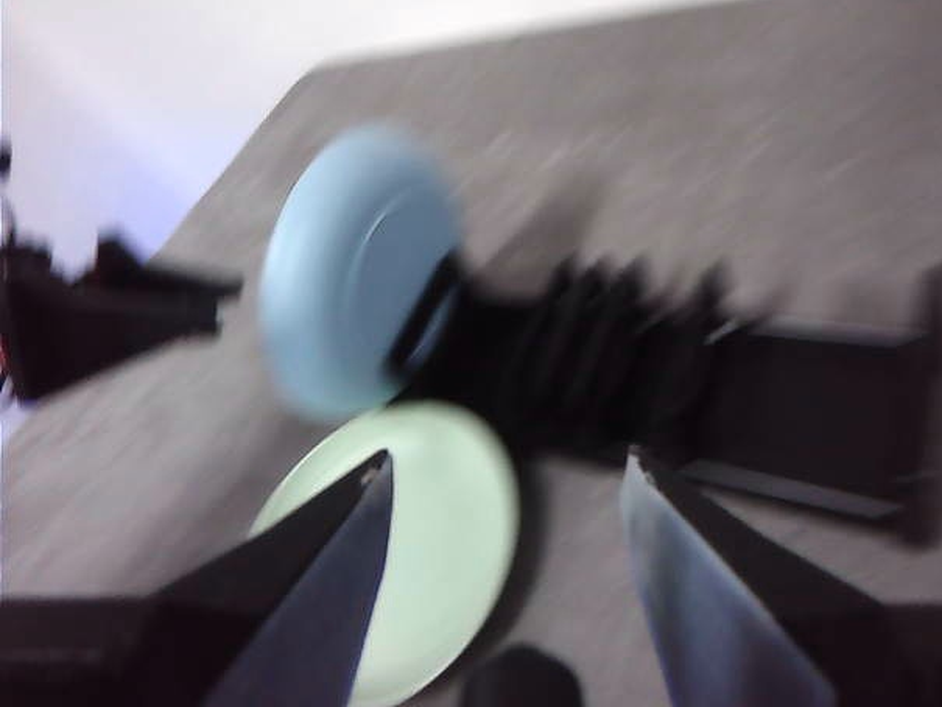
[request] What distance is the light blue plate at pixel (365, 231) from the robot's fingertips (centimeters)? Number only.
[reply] 29.5
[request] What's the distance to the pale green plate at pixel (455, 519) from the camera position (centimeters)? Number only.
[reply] 45.5
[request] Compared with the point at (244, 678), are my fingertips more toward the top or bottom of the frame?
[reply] top
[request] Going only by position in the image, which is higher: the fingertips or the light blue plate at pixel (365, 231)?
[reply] the light blue plate at pixel (365, 231)
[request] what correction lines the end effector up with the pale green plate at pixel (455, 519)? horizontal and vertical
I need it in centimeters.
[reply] 3.5 left, then 20.6 down
